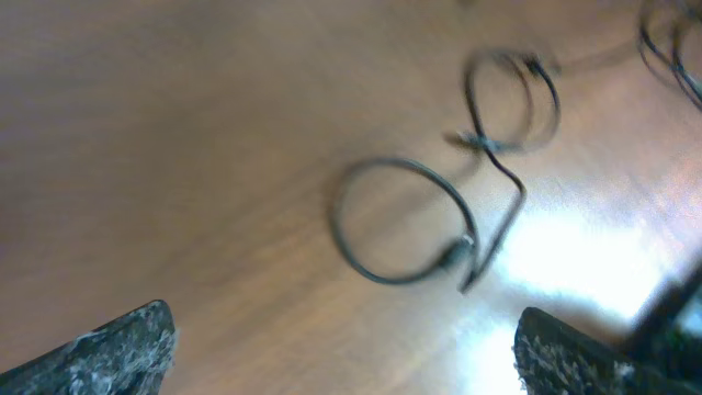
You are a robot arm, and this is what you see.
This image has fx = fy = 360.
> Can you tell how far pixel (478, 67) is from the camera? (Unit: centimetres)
44.1 cm
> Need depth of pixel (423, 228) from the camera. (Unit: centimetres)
37.8 cm
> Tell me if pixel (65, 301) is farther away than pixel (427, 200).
no
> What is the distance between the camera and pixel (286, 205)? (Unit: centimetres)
35.3 cm
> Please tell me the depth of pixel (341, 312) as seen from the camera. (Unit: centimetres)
34.1 cm
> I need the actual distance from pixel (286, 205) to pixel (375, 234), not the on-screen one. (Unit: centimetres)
9.4 cm
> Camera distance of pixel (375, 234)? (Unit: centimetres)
36.5 cm
